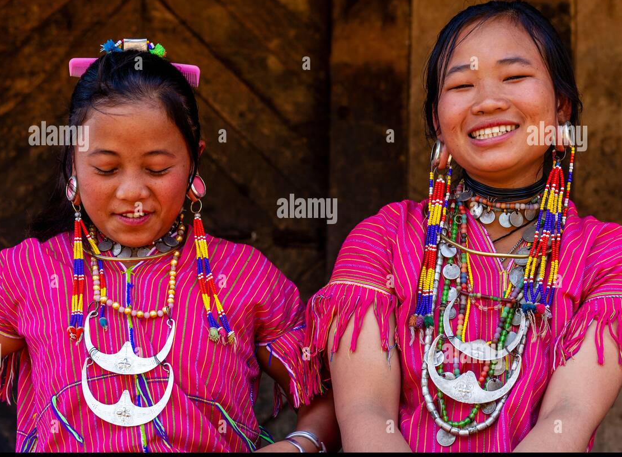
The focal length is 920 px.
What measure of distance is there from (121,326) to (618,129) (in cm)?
253

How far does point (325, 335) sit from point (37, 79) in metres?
2.33

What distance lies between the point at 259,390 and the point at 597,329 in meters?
2.14

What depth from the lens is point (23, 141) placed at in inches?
164

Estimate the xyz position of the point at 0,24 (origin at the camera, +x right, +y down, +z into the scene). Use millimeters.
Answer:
(-1395, -918, 4138)

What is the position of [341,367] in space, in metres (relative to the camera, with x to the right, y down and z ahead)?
(0.08, 0.36, 2.38)

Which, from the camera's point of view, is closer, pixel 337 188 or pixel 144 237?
pixel 144 237

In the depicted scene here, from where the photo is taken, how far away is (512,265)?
245cm

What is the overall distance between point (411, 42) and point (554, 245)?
185 cm

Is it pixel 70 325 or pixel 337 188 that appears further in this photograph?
pixel 337 188

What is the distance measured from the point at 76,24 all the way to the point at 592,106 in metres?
2.32

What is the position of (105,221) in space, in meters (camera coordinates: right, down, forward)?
(-0.55, -0.02, 2.47)

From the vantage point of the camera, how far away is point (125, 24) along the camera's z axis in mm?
4144

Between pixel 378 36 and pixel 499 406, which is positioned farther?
pixel 378 36

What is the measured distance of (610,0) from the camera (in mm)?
4001

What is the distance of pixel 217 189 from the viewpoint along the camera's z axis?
13.6 ft

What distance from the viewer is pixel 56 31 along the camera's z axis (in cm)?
414

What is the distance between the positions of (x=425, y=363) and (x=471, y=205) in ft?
1.57

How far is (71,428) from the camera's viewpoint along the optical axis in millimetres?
2386

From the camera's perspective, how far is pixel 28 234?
109 inches

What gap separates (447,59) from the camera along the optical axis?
101 inches
